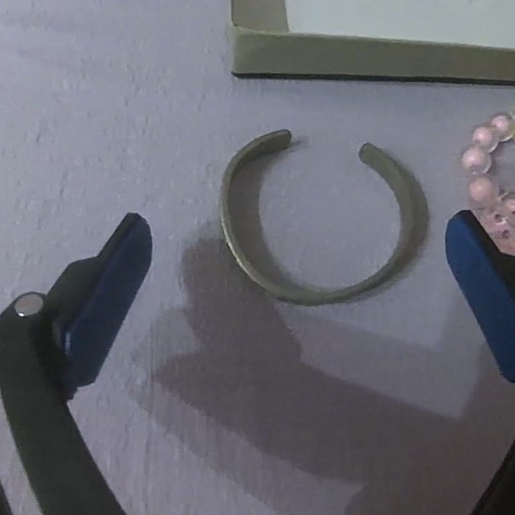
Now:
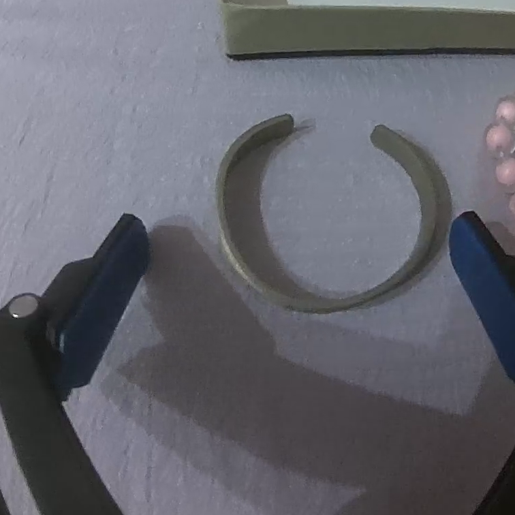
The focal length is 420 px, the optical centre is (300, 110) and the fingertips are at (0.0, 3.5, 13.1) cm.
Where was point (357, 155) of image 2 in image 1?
[346, 169]
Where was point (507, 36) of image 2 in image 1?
[487, 68]
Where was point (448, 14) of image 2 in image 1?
[434, 46]
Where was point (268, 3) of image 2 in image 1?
[272, 29]
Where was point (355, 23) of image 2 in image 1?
[350, 51]
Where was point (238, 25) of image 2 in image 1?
[245, 48]
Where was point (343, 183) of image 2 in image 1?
[332, 193]
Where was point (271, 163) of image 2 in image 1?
[268, 173]
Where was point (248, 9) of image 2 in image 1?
[255, 33]
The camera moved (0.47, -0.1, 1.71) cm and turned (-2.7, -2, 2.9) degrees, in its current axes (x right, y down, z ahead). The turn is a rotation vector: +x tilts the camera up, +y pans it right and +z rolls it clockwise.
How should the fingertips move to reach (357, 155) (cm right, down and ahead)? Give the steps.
Same point in image 1: (346, 169)
Lens distortion: small
Corrected for the turn = (346, 169) rotated by (2.7, 2, -2.9) degrees = (363, 146)
Shift in y = 146 - 155 = -9 px, too small to triangulate
Estimated depth ≈ 14.0 cm
Right of the camera = (x - centre x) * depth / focal length = (357 - 300) * 14.0 / 420 = 1.9 cm
Down from the camera = (y - centre y) * depth / focal length = (155 - 110) * 14.0 / 420 = 1.5 cm
From the fingertips = (right, down, depth) - fingertips = (1.9, 1.5, 14.0) - (0.0, 3.5, 13.1) = (1.9, -2.0, 0.9) cm
Between the fingers? maybe
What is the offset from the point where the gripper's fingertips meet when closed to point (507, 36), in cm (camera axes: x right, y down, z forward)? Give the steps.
Same point in image 1: (487, 68)
Lens distortion: too large to triangulate
Estimated depth ≈ 16.1 cm
Right of the camera ≈ 8.8 cm
Down from the camera ≈ -3.1 cm
From the fingertips = (right, down, depth) - fingertips = (8.8, -3.1, 16.1) - (0.0, 3.5, 13.1) = (8.8, -6.6, 3.0) cm
Between the fingers? no
